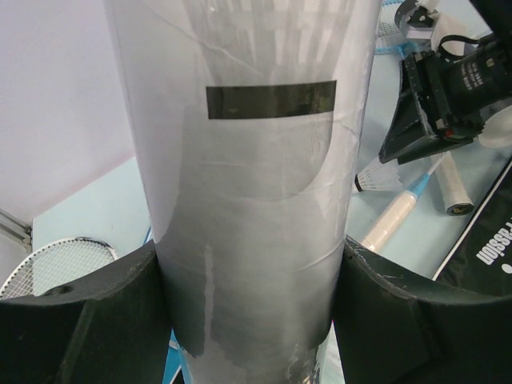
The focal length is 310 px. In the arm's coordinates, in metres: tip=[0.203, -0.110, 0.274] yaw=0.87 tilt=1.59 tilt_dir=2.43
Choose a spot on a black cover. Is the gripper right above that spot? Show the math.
Black cover: pixel (477, 266)
Where the gripper would land: (330, 361)
Offset right in the image ≈ 0.175 m
Offset up in the image ≈ 0.075 m
Image right, in the arm's axes = (cos(yaw), sin(yaw)) = (cos(0.87), sin(0.87)) = (0.645, 0.764)
Image up, in the arm's axes = (-sin(yaw), cos(yaw)) = (-0.764, 0.645)
Move = offset right × image right + offset up × image up = 0.175 × (0.645, 0.764) + 0.075 × (-0.764, 0.645) = (0.056, 0.182) m
Target = tip + move = (0.203, -0.110) + (0.056, 0.182) = (0.259, 0.072) m
Length of the move = √(0.056² + 0.182²) = 0.190 m
Lined up (within 0.02 m)? 0.190 ≥ 0.02, so no
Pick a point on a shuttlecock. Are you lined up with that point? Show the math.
Shuttlecock: pixel (379, 176)
Where the gripper would land: (330, 361)
Offset right in the image ≈ 0.114 m
Offset up in the image ≈ 0.244 m
Image right, in the arm's axes = (cos(yaw), sin(yaw)) = (cos(0.87), sin(0.87)) = (0.645, 0.764)
Image up, in the arm's axes = (-sin(yaw), cos(yaw)) = (-0.764, 0.645)
Move = offset right × image right + offset up × image up = 0.114 × (0.645, 0.764) + 0.244 × (-0.764, 0.645) = (-0.113, 0.244) m
Target = tip + move = (0.203, -0.110) + (-0.113, 0.244) = (0.090, 0.134) m
Length of the move = √((-0.113)² + 0.244²) = 0.269 m
Lined up (within 0.02 m)? 0.269 ≥ 0.02, so no
